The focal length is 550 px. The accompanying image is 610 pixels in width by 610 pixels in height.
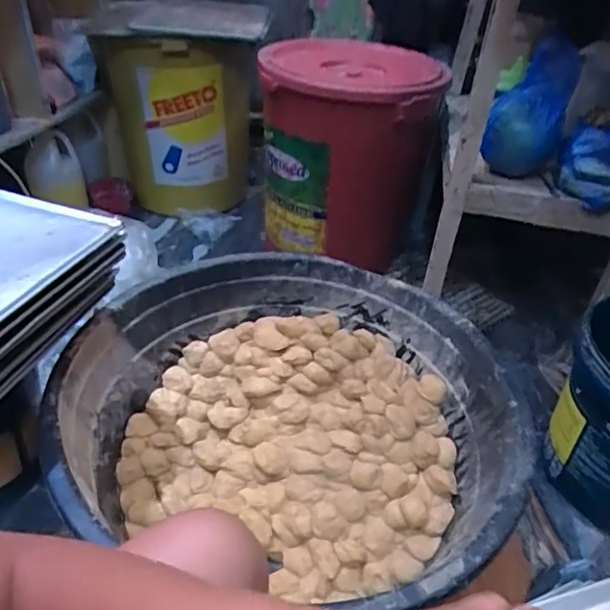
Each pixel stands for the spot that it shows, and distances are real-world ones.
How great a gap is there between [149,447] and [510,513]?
0.59 meters

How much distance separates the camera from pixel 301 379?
101.4 centimetres

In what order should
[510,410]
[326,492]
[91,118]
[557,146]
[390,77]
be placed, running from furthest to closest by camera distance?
[91,118] → [390,77] → [557,146] → [326,492] → [510,410]

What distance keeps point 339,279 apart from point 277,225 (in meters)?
0.36

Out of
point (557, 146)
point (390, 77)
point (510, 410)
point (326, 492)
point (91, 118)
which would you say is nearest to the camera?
point (510, 410)

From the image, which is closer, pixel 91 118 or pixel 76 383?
pixel 76 383

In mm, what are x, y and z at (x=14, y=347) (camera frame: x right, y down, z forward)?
(-343, 51, 647)

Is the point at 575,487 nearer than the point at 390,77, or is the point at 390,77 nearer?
the point at 575,487

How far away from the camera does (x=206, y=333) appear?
107.9 centimetres

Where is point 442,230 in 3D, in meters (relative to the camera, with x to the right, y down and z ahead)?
(0.269, -0.146, 1.073)

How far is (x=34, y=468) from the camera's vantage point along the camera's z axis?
2.667 ft

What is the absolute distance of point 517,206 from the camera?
1017 mm

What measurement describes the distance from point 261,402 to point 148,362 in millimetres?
222

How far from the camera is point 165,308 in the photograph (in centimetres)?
102.4

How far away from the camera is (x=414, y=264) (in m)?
1.40

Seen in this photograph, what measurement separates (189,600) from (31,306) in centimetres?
44.1

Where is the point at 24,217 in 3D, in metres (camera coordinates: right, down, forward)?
(-0.392, -0.122, 0.765)

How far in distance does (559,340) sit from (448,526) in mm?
635

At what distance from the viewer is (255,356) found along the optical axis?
103.3 centimetres

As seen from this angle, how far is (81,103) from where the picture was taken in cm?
175.0

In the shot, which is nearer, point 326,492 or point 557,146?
point 326,492

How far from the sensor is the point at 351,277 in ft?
3.52

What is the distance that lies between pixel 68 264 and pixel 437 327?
24.40 inches
